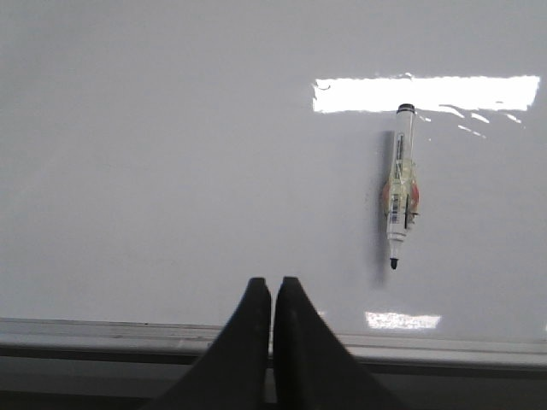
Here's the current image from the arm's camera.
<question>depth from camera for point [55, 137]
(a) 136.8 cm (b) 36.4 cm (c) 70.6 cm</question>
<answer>b</answer>
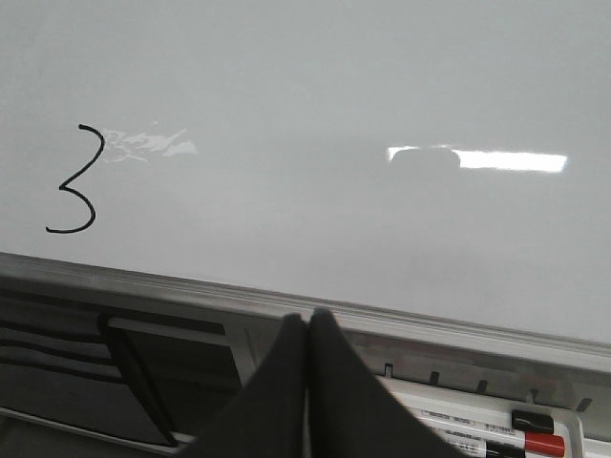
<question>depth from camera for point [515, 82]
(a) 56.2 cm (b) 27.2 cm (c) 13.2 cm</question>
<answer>b</answer>
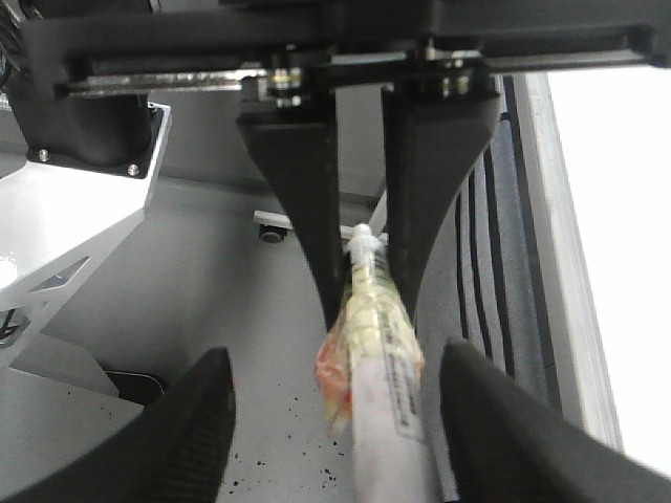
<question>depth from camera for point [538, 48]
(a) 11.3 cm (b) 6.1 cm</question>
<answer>a</answer>
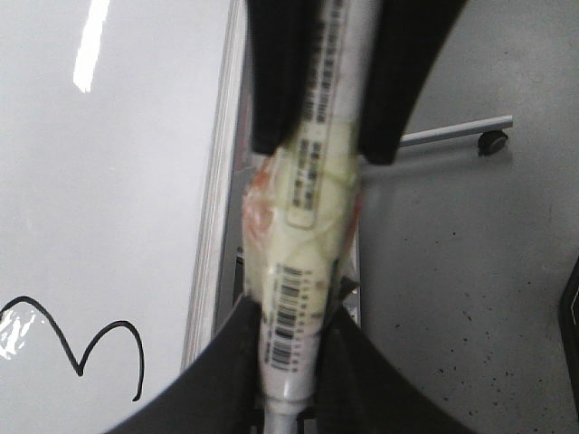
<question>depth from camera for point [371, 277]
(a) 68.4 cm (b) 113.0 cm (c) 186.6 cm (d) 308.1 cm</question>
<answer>b</answer>
